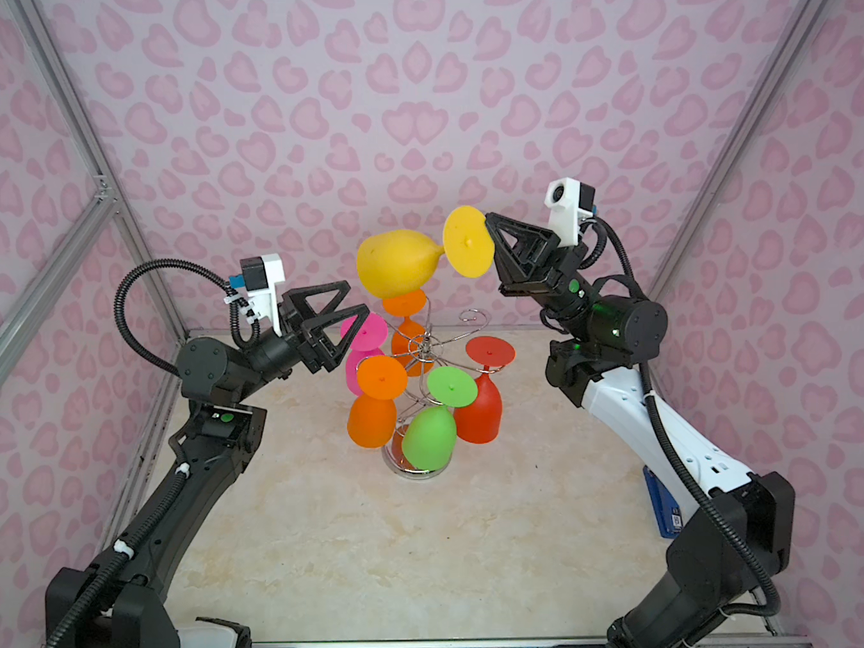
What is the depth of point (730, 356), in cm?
95.9
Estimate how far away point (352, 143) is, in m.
0.915
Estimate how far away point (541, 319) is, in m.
0.575
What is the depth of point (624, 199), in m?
0.993
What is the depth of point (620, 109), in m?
0.869
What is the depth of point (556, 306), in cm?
56.1
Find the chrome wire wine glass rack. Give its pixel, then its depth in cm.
(422, 351), 76.0 cm
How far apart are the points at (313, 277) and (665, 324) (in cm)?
80.4
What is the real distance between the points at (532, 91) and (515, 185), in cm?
17.2
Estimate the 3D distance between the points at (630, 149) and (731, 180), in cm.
20.9
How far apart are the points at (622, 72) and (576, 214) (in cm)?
47.4
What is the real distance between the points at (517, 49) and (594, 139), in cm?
22.9
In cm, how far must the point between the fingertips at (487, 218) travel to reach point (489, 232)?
1.4
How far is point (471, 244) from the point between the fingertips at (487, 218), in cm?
3.8
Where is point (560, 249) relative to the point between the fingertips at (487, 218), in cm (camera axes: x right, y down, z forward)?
8.5, 2.9, 1.7
